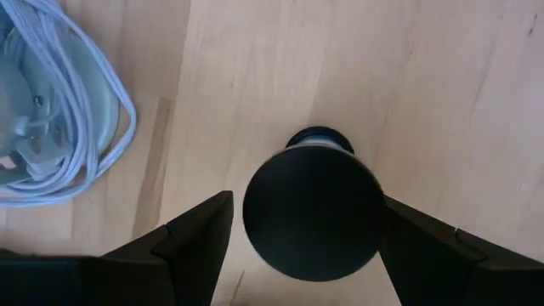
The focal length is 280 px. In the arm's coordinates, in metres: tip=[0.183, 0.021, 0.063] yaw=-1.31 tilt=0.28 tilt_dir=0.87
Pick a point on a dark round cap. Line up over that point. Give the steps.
Dark round cap: pixel (314, 206)
Spot straight below the gripper: (299, 203)
Offset right in the picture ≈ 0.005 m
Offset up in the picture ≈ 0.005 m
Picture right, in the arm's axes = (cos(yaw), sin(yaw)) = (cos(-1.31), sin(-1.31)) = (0.258, -0.966)
Picture up, in the arm's axes = (-sin(yaw), cos(yaw)) = (0.966, 0.258)
Move = offset right · picture right + offset up · picture up = 0.005 · (0.258, -0.966) + 0.005 · (0.966, 0.258) = (0.006, -0.004) m
Goal = tip + move = (0.183, 0.021) + (0.006, -0.004) = (0.189, 0.017) m
Length of the move = √(0.006² + (-0.004)²) = 0.007 m
Lined up before the move (within 0.02 m)? 0.007 < 0.02, so yes
